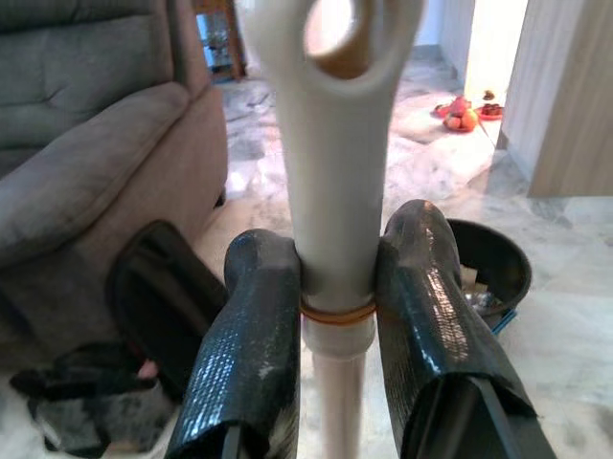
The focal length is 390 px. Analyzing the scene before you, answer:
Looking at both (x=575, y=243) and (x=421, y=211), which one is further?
(x=575, y=243)

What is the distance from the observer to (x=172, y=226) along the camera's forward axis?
3.088 feet

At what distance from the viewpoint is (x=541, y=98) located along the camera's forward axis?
1.27m

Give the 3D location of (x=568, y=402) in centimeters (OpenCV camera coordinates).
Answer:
(54.7, 37.0, 82.5)

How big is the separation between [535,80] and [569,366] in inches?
37.01

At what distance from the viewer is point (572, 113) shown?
47.50 inches

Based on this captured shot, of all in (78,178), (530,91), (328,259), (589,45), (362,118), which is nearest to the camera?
(362,118)

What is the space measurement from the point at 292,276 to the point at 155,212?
93.1 cm

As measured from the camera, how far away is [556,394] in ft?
2.75

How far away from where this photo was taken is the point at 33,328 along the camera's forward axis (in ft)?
2.83

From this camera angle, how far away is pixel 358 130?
0.224ft

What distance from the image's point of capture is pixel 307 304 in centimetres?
9.6

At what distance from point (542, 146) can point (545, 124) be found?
0.07 m

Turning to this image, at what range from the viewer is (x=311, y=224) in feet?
0.27

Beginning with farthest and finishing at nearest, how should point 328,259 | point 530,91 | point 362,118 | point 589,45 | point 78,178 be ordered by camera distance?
point 530,91 > point 589,45 > point 78,178 > point 328,259 > point 362,118

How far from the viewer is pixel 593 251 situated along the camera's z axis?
1.15m

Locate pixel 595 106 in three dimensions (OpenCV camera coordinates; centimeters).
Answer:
(86.8, -36.7, 118.7)

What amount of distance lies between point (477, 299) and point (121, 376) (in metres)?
0.80

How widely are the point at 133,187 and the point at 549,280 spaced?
109.9 centimetres

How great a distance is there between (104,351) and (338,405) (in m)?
0.88

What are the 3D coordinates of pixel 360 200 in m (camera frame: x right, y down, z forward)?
(0.010, -0.005, 0.079)

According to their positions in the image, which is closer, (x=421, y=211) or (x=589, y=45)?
(x=421, y=211)

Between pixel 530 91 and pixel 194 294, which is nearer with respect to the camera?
pixel 194 294
